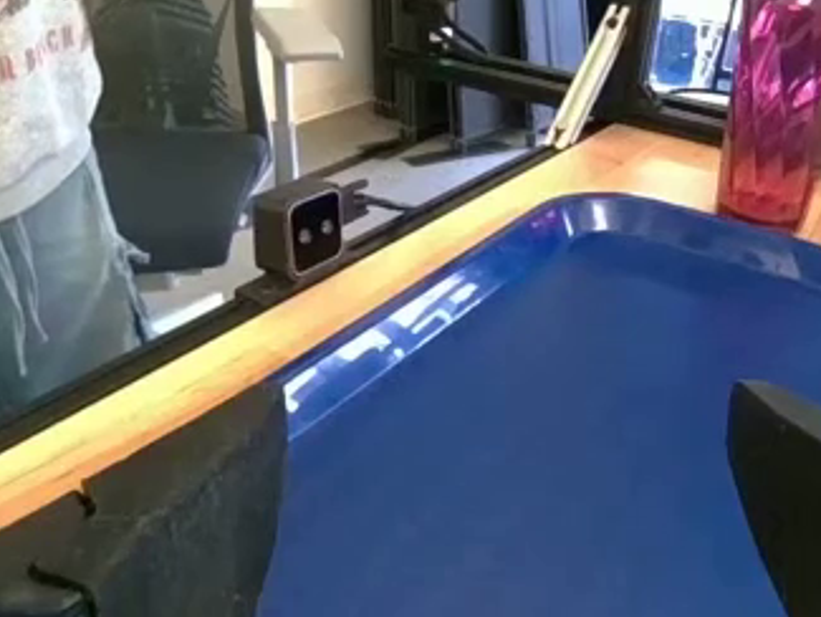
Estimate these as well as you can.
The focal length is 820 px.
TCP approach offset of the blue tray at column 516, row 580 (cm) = 14.6
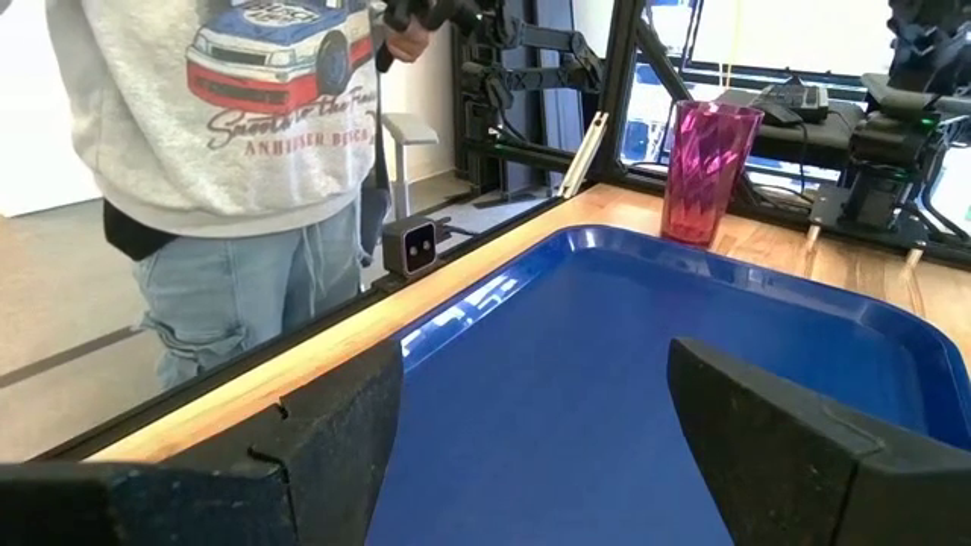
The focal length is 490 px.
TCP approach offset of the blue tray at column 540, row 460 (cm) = 14.5
